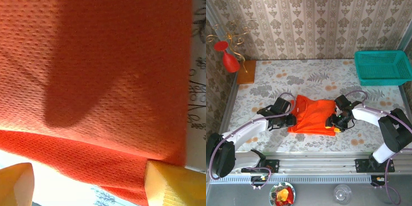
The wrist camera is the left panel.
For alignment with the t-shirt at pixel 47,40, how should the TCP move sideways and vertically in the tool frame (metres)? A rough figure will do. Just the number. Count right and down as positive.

(-0.01, -0.06)

